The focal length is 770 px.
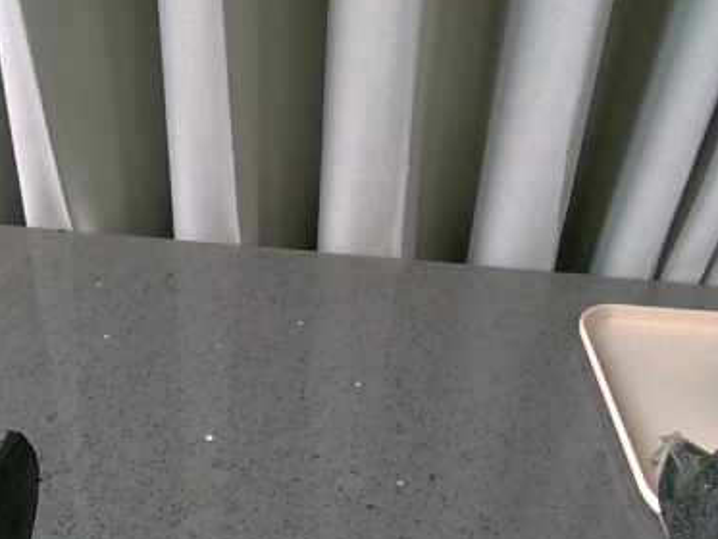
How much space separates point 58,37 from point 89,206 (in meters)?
0.155

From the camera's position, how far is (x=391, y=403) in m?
0.499

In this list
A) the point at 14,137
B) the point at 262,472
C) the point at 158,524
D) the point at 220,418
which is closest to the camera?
the point at 158,524

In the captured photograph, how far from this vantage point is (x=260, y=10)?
1.909 ft

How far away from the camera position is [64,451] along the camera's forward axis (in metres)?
0.431

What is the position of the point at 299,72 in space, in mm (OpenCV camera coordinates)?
(-50, -159, 628)

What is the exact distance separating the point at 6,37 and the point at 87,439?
32.5 centimetres

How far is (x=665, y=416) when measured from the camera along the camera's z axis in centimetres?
51.1

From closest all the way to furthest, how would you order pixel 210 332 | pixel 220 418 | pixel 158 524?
pixel 158 524 → pixel 220 418 → pixel 210 332

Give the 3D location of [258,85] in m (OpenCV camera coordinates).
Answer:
(-0.081, -0.146, 0.615)

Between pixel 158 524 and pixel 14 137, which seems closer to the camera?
pixel 158 524

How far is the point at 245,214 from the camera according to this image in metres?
0.663

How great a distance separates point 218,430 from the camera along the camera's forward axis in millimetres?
460

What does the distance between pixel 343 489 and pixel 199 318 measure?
0.199 metres

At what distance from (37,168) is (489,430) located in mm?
430

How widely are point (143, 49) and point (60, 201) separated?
151 mm

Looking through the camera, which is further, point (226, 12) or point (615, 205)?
point (615, 205)

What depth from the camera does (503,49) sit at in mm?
598

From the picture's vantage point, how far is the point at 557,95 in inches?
23.24

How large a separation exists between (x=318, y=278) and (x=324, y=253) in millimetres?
48

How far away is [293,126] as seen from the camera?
0.650m

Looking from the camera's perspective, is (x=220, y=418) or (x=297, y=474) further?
(x=220, y=418)

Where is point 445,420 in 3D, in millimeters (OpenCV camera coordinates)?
(53, 95, 489)
